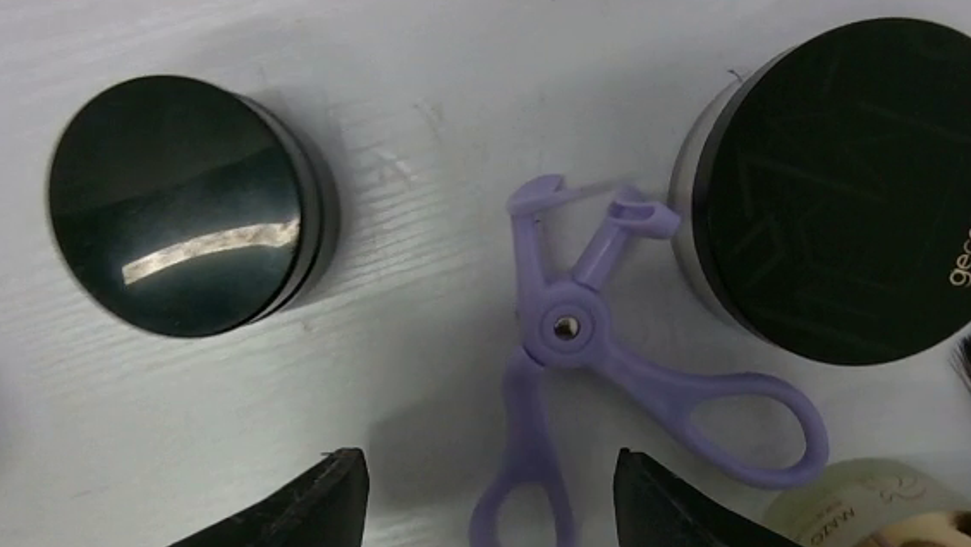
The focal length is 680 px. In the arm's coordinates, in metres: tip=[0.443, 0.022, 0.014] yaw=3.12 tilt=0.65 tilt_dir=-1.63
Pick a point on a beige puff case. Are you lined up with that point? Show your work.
Beige puff case: pixel (906, 546)
Going straight down, the gripper lands at: (486, 449)
Error right in the picture: about 0.081 m
Error up in the picture: about -0.010 m
Picture right, in the arm's axes = (cos(yaw), sin(yaw)) = (cos(3.12), sin(3.12)) = (-1.000, 0.022)
Picture up, in the arm's axes = (-sin(yaw), cos(yaw)) = (-0.022, -1.000)
Move = error right * picture right + error up * picture up = 0.081 * (-1.000, 0.022) + (-0.010) * (-0.022, -1.000) = (-0.081, 0.012) m
Goal = tip + move = (0.443, 0.022) + (-0.081, 0.012) = (0.362, 0.034) m
Length of the move = sqrt((-0.081)^2 + 0.012^2) = 0.082 m
Lined up (within 0.02 m)? 0.082 >= 0.02, so no
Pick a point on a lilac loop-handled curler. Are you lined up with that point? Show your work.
Lilac loop-handled curler: pixel (571, 327)
Going straight down, the gripper lands at: (486, 449)
Error right in the picture: about 0.018 m
Error up in the picture: about 0.030 m
Picture right, in the arm's axes = (cos(yaw), sin(yaw)) = (cos(3.12), sin(3.12)) = (-1.000, 0.022)
Picture up, in the arm's axes = (-sin(yaw), cos(yaw)) = (-0.022, -1.000)
Move = error right * picture right + error up * picture up = 0.018 * (-1.000, 0.022) + 0.030 * (-0.022, -1.000) = (-0.019, -0.030) m
Goal = tip + move = (0.443, 0.022) + (-0.019, -0.030) = (0.424, -0.008) m
Length of the move = sqrt((-0.019)^2 + (-0.030)^2) = 0.036 m
Lined up (within 0.02 m)? 0.036 >= 0.02, so no
